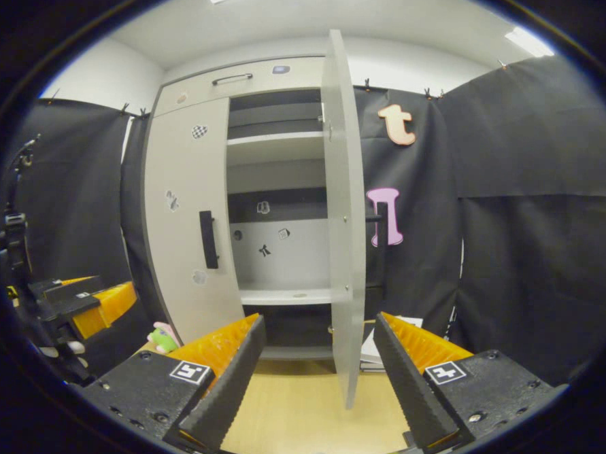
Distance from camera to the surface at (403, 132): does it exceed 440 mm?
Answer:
yes
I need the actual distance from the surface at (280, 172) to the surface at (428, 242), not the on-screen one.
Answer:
approx. 833 mm
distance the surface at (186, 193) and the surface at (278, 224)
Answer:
approx. 461 mm
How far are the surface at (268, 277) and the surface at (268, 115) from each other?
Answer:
approx. 733 mm
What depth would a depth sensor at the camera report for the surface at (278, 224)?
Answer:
approx. 884 mm
